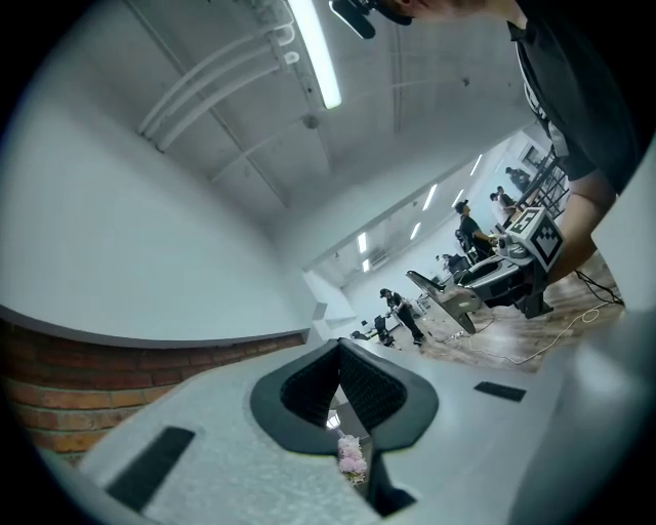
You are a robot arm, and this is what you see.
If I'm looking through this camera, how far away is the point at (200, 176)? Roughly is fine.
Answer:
1.2 meters, roughly.
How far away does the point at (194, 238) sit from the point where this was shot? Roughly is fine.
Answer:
The point at (194, 238) sits about 0.8 meters away.
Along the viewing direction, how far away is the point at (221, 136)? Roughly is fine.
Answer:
1.1 meters.
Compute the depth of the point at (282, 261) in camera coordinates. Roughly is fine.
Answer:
Roughly 2.1 meters from the viewpoint.
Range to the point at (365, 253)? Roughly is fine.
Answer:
4.8 meters from the camera.
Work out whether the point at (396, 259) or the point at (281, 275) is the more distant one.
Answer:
the point at (396, 259)
